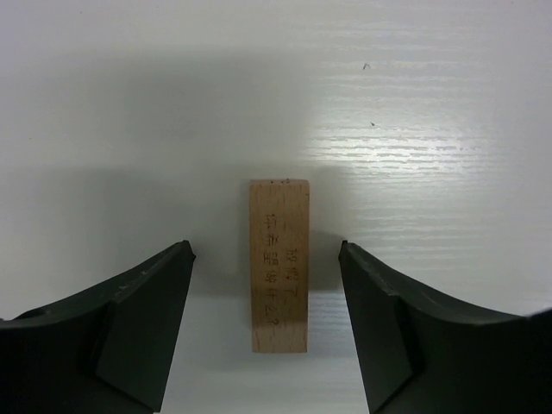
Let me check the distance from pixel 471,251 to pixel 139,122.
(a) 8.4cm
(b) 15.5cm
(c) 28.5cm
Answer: b
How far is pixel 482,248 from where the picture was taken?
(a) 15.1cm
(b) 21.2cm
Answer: a
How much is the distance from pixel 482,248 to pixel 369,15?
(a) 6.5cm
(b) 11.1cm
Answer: b
